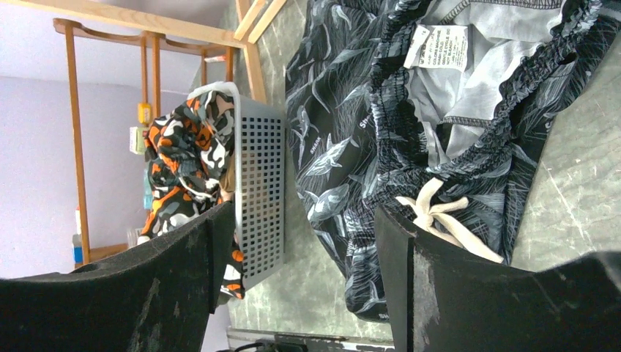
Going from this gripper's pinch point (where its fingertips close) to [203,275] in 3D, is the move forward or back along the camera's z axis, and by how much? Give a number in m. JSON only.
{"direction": "back", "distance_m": 0.039}

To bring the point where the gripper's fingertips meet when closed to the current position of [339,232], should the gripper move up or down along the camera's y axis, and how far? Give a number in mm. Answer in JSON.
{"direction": "down", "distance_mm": 54}

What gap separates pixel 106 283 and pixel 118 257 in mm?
30

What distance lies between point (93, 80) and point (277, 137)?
65.2 cm

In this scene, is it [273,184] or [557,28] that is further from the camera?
[273,184]

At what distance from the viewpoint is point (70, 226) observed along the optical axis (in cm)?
72.4

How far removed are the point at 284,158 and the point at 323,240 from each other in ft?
0.586

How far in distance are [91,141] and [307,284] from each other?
2.238 feet

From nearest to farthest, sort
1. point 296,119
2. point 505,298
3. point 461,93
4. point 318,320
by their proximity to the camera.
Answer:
1. point 505,298
2. point 461,93
3. point 296,119
4. point 318,320

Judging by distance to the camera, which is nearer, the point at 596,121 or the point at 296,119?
the point at 596,121

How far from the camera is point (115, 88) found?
881 mm

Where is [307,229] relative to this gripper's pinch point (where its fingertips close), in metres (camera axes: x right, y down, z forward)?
(-0.008, 0.067, 0.350)

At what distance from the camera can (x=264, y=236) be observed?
50.7 cm

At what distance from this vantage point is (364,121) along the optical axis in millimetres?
324

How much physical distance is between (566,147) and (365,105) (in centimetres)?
17.6

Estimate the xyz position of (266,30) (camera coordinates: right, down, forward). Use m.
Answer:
(-0.088, -0.257, 0.566)

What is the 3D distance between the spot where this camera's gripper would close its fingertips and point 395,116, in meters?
0.175

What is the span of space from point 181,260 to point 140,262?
14mm

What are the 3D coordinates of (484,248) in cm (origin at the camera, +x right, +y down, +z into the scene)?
(13.7, 6.1, 25.7)

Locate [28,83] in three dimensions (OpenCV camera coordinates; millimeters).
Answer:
(-709, -224, 774)

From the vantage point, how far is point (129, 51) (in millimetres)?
763

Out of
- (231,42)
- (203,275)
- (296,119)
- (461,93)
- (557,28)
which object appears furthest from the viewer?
(231,42)

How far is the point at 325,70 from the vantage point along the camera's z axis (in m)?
0.369

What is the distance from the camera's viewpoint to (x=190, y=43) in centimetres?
70.8

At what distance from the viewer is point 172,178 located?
482mm

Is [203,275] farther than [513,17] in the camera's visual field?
No

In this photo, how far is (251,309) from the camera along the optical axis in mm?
693
